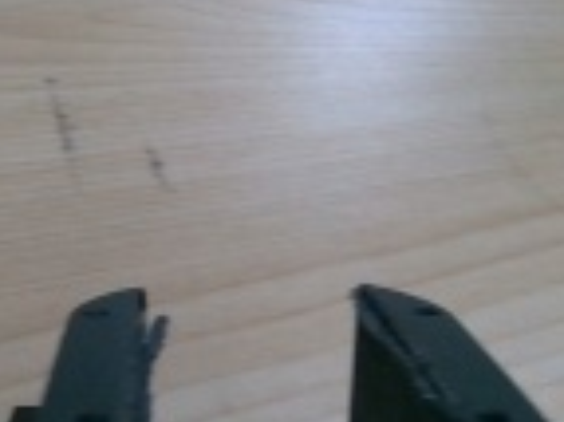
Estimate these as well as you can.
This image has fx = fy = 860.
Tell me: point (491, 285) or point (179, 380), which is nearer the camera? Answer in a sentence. I'd say point (179, 380).
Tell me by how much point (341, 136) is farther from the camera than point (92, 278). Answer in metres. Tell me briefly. 0.049 meters behind.
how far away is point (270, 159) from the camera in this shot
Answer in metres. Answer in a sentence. It's about 0.227 meters away.
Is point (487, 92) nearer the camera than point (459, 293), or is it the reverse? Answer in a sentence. It looks like point (459, 293) is nearer.
